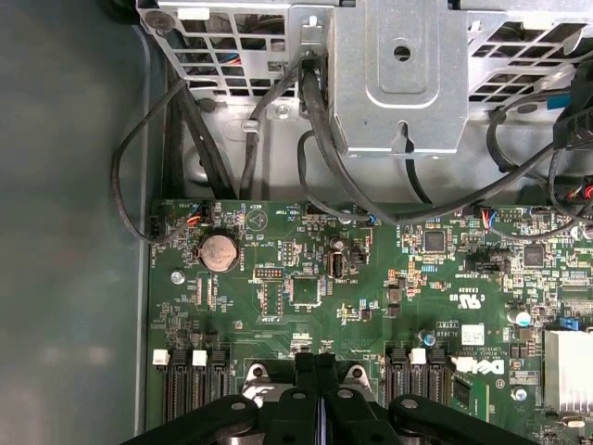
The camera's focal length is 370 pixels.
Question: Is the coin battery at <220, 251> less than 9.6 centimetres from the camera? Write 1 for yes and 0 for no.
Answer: 0

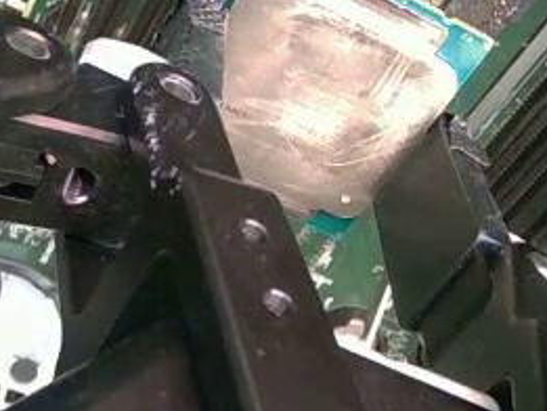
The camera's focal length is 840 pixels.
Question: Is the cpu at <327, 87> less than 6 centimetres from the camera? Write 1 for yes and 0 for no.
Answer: 0

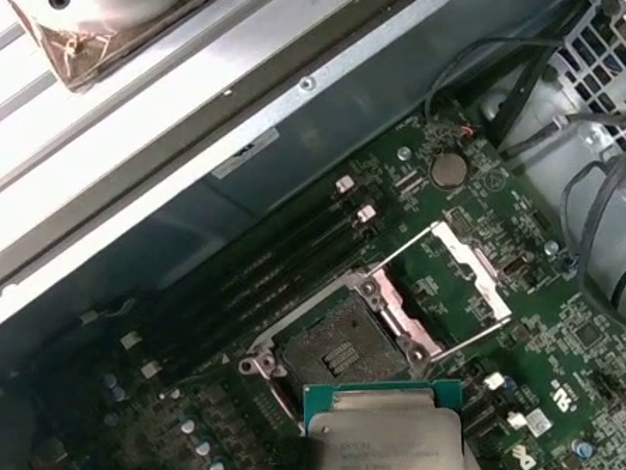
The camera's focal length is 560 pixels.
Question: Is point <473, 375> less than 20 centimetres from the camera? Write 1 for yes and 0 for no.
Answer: 0

